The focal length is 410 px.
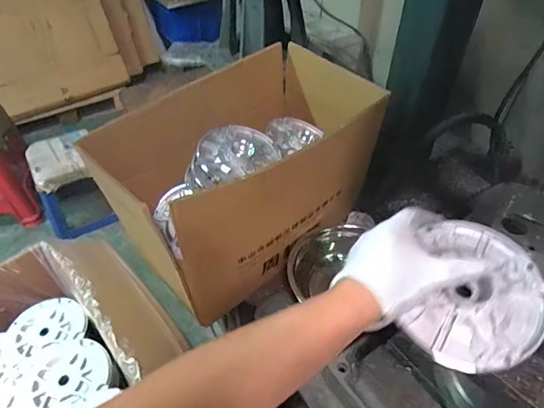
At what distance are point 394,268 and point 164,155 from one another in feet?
1.894

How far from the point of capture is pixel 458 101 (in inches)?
46.77

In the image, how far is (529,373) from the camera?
14.71 inches

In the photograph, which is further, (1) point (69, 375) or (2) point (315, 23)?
(2) point (315, 23)

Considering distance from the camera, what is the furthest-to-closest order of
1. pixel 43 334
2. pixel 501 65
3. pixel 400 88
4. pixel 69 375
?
pixel 501 65 > pixel 400 88 > pixel 43 334 > pixel 69 375

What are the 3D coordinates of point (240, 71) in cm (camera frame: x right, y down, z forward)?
(-6.3, -26.4, 81.2)

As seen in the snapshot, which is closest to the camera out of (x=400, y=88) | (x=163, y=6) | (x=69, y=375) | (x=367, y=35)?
(x=69, y=375)

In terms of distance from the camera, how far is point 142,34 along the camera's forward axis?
234.8cm

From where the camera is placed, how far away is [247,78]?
82.8 cm

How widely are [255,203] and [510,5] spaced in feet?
2.906

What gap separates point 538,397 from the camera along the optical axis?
0.361m

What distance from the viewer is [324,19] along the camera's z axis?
5.564ft

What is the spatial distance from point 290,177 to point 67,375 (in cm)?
46.6

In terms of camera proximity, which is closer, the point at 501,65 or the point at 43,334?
the point at 43,334

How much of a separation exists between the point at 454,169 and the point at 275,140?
2.169 ft

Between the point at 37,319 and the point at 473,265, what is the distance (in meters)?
0.711

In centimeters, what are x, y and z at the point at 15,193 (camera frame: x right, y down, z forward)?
(-111.7, -4.6, 175.7)

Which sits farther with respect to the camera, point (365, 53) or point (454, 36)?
point (365, 53)

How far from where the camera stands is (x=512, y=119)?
1.179 m

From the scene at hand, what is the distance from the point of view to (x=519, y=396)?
36.2 cm

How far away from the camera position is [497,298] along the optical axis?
376 millimetres

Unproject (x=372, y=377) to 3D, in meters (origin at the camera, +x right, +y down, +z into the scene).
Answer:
(0.153, 0.264, 0.627)

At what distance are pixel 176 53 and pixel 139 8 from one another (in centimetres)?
39.1
